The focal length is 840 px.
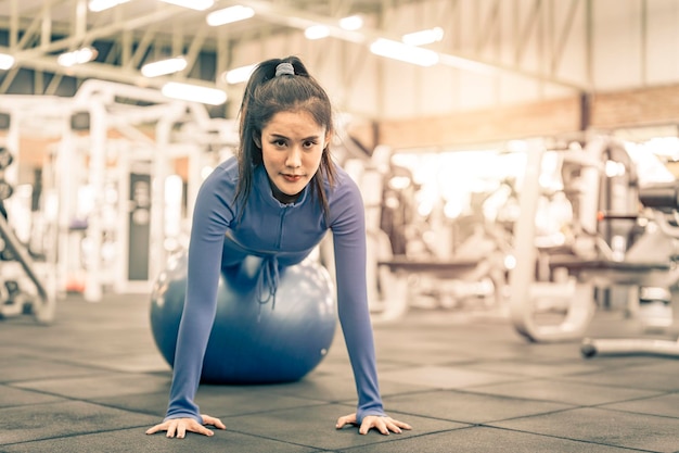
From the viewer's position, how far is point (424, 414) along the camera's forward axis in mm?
2494

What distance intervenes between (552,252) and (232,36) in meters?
11.3

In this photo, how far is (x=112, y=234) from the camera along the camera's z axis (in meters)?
10.8

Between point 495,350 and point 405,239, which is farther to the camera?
point 405,239

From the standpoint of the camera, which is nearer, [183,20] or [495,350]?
[495,350]

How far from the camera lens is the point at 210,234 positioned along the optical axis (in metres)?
2.15

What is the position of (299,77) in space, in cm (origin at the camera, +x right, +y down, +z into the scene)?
(-10, -37, 212)

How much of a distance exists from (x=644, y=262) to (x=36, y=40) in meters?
13.2

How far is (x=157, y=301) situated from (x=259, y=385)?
472 mm

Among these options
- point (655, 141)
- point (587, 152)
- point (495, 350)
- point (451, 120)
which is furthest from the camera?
point (451, 120)

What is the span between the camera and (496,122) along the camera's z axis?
1322 cm

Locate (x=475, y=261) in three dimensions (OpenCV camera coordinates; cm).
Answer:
(102, 26, 634)

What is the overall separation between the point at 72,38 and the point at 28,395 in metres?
10.5

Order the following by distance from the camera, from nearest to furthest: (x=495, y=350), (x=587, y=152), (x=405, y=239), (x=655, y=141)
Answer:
1. (x=495, y=350)
2. (x=587, y=152)
3. (x=405, y=239)
4. (x=655, y=141)

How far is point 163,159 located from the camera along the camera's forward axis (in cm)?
960

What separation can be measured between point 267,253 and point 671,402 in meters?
1.42

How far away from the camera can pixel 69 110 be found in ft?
28.6

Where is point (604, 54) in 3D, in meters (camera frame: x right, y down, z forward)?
(3.75, -2.42, 11.92)

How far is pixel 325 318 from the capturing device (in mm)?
3061

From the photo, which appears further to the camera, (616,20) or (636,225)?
(616,20)

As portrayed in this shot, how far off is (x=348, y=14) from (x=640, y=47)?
5165 mm

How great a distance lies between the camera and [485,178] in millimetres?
8664

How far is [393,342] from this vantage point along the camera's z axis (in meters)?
4.93
